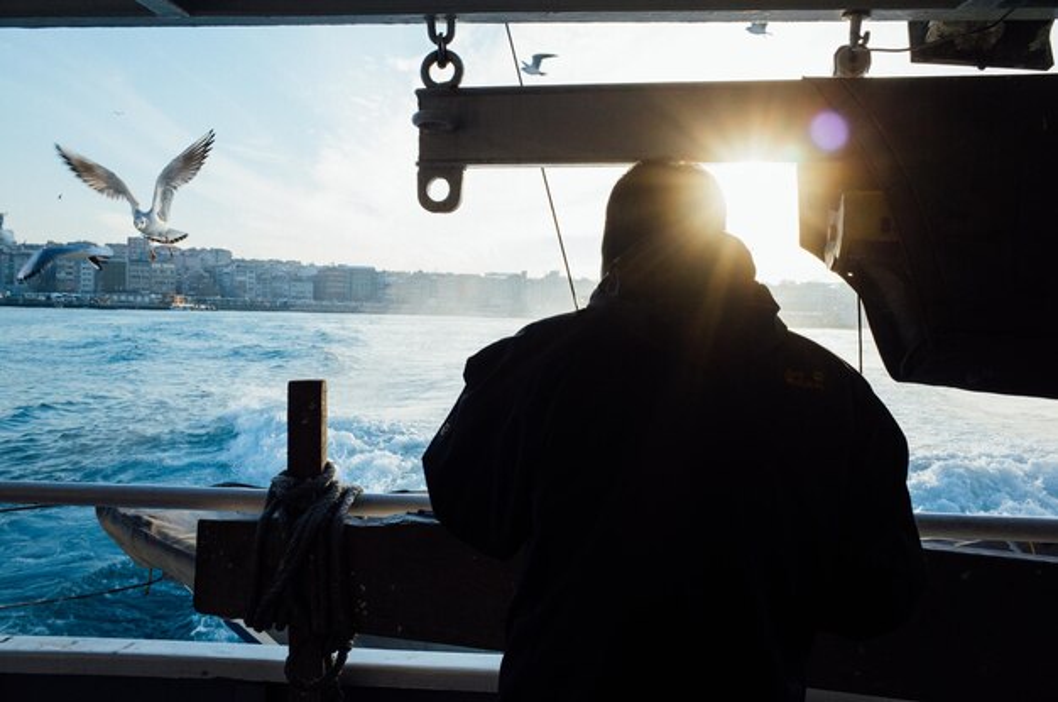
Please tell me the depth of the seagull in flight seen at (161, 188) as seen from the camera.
~170.5 in.

